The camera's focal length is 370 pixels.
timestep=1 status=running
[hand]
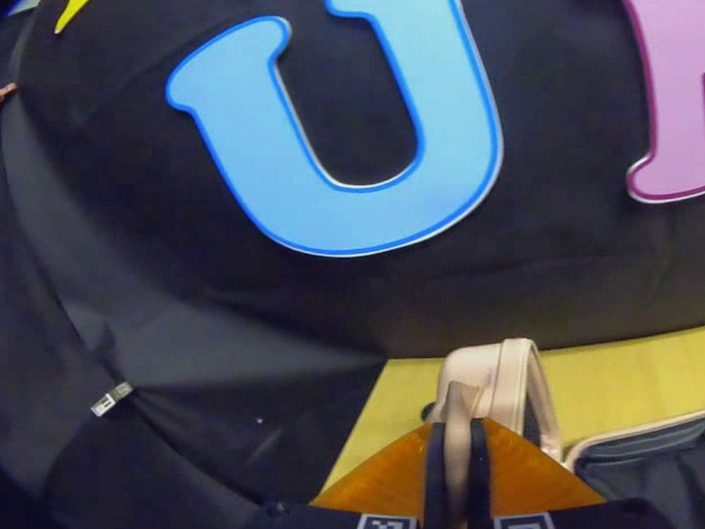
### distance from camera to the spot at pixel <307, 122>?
330 mm

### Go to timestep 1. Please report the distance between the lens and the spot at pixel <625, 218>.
294 mm

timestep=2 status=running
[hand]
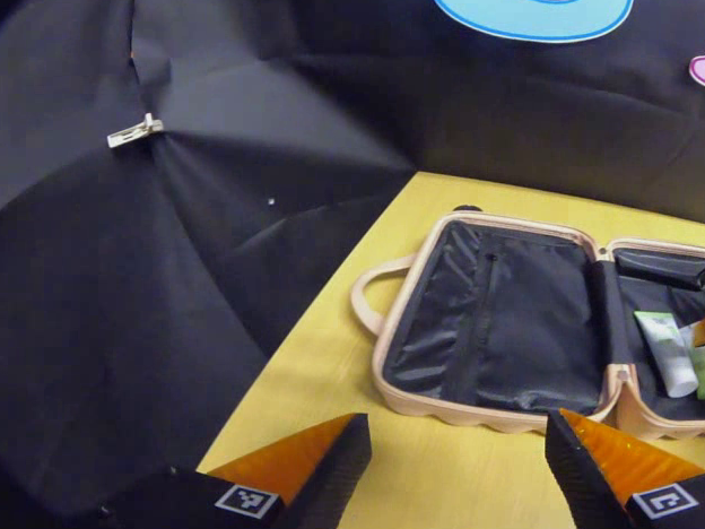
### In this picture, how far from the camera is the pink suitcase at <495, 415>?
274 mm

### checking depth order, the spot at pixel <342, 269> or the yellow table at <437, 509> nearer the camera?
the yellow table at <437, 509>

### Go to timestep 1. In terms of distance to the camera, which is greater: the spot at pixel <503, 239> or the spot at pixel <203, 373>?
the spot at pixel <203, 373>

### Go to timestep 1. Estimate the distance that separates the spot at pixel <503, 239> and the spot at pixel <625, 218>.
139 mm

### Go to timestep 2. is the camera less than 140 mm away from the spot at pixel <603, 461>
yes

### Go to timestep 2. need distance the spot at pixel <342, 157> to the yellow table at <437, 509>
649 mm

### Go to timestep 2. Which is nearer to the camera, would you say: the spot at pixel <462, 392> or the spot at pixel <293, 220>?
the spot at pixel <462, 392>

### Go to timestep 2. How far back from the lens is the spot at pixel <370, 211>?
737 mm

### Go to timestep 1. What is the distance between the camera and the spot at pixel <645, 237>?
299 mm

